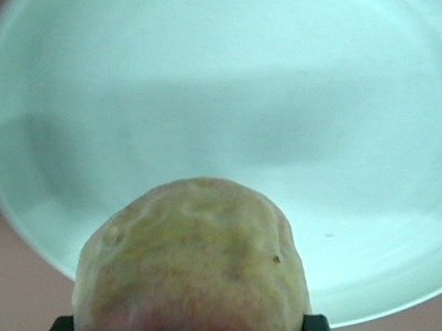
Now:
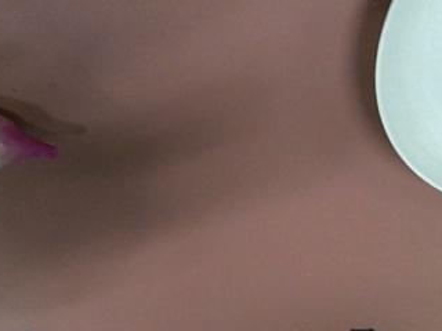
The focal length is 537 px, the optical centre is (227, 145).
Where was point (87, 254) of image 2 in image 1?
out of view
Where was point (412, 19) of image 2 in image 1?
[34, 77]
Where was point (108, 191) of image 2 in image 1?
out of view
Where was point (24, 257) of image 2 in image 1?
out of view
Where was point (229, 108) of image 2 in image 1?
out of view
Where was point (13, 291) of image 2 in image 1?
out of view
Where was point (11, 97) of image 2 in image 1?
out of view
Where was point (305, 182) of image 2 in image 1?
out of view
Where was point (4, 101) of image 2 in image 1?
out of view
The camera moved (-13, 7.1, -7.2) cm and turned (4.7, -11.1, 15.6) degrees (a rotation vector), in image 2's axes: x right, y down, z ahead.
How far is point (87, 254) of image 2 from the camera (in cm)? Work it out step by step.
Same point in image 1: out of view, so can't triangulate
Estimated depth: about 40.2 cm
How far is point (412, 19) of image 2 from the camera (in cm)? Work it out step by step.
Same point in image 1: (34, 77)
Lens distortion: small
Without the rotation = (34, 77) rotated by (-4.7, 11.1, -15.6) degrees = (140, 161)
Disparity in x = 140 - 412 = -272 px
Pixels from centre = 140 - 227 = -87 px
Depth = (focal length * move right - pixels from centre * move ahead) / disparity = (537 * (-13) - (-87) * (-7.2)) / (-272) = (-6981 - 626.4) / (-272) = -7607.4 / (-272) = 28.0 cm
